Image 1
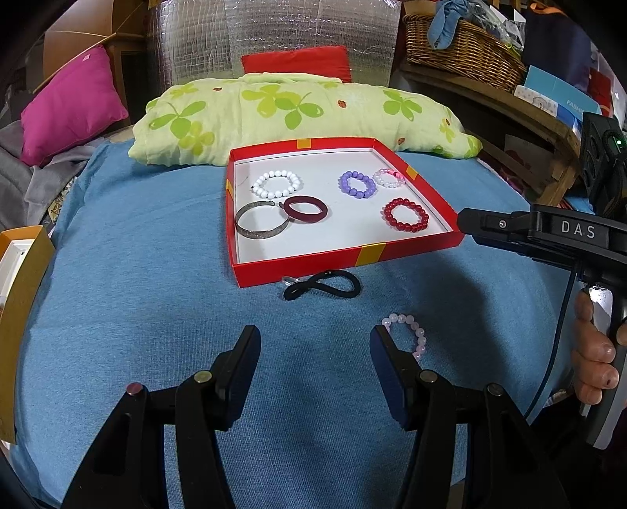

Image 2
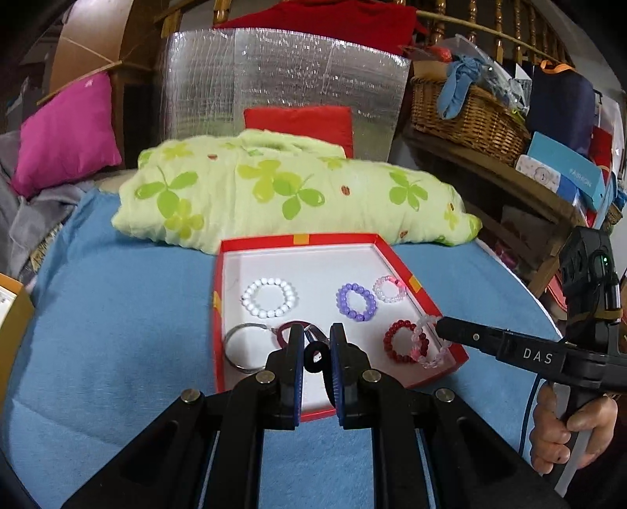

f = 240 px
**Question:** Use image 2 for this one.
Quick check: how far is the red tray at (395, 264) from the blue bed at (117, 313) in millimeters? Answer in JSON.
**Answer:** {"estimate_mm": 418}

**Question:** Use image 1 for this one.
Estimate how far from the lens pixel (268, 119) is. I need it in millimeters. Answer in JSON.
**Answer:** {"estimate_mm": 363}

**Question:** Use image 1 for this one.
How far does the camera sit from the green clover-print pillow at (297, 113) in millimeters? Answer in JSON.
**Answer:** {"estimate_mm": 371}

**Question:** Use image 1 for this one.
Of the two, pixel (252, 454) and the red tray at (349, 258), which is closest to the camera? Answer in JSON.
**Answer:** {"estimate": "pixel (252, 454)"}

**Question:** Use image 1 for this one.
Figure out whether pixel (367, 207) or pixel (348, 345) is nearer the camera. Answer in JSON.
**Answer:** {"estimate": "pixel (348, 345)"}

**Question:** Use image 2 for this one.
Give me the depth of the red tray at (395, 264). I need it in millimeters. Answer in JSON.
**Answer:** {"estimate_mm": 369}

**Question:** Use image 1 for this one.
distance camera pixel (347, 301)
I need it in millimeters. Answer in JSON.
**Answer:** {"estimate_mm": 210}

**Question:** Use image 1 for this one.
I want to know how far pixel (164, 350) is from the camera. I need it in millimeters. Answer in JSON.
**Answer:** {"estimate_mm": 166}

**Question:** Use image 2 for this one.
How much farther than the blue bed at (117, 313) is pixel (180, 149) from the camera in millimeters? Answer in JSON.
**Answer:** {"estimate_mm": 147}

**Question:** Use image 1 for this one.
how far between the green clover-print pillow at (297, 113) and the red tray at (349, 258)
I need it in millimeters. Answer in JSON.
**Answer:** {"estimate_mm": 316}

